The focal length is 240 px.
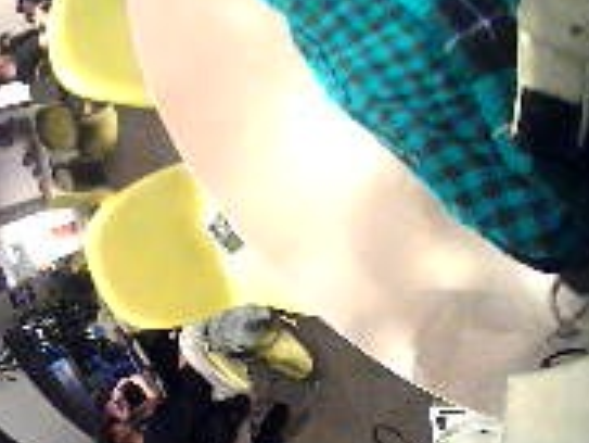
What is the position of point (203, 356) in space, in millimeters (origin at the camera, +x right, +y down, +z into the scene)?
(-445, 702, 1096)

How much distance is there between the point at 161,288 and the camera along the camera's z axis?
2.094ft

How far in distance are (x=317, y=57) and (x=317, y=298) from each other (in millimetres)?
159

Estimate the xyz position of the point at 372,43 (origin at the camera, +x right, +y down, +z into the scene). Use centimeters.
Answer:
(4.0, -8.2, 9.7)

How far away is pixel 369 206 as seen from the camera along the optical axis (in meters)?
0.136

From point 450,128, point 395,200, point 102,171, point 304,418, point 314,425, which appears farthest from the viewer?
point 102,171

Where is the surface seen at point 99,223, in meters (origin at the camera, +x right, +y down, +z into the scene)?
(-0.514, 0.007, 0.520)

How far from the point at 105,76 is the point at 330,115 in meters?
0.420

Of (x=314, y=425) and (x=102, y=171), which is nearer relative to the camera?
(x=314, y=425)

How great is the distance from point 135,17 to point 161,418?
1.375m

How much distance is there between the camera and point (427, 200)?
117 millimetres

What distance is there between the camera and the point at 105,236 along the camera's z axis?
0.537m

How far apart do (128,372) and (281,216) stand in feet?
5.804

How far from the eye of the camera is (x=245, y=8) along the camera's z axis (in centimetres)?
13.0

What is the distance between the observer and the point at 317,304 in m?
0.183

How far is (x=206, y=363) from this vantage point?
3.529 ft

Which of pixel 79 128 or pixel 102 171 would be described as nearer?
pixel 79 128

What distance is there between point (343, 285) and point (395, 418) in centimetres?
164.9

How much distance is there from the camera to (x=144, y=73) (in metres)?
0.215

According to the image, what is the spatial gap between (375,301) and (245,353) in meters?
1.277

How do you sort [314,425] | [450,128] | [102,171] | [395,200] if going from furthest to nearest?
[102,171], [314,425], [395,200], [450,128]

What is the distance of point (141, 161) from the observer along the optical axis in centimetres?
192.8

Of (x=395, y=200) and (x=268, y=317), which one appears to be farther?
(x=268, y=317)
